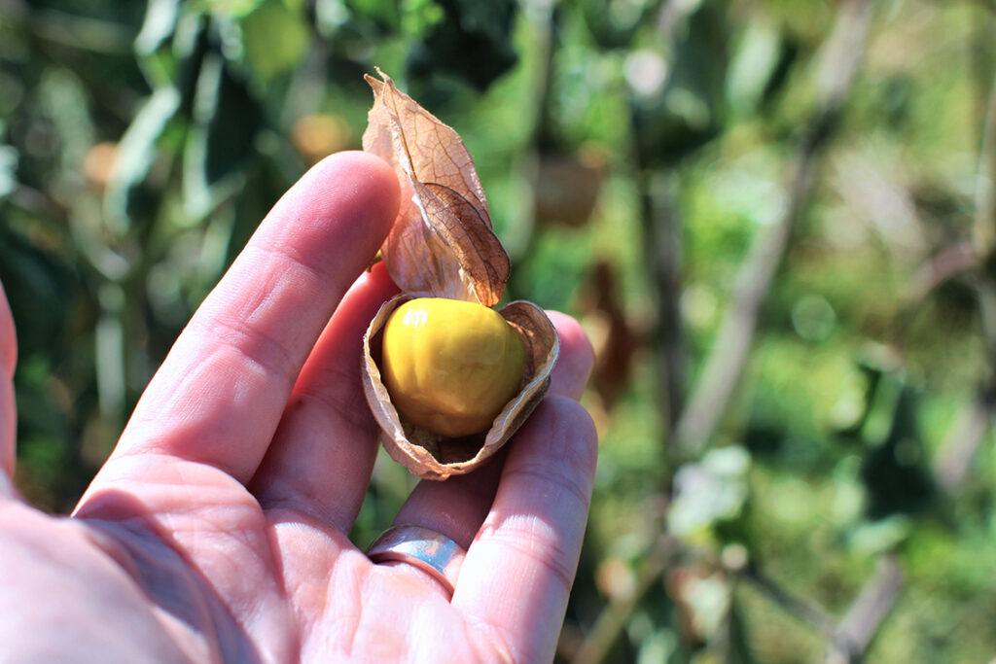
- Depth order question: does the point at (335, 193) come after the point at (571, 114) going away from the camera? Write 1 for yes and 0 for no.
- 0
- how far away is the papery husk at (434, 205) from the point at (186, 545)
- around 6.2 centimeters
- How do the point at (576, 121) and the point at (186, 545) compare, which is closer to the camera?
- the point at (186, 545)
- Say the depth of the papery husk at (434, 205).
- around 19.2 centimeters
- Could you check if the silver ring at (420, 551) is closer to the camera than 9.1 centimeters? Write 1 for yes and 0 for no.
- 0
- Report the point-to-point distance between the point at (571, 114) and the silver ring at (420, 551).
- around 10.6 centimeters
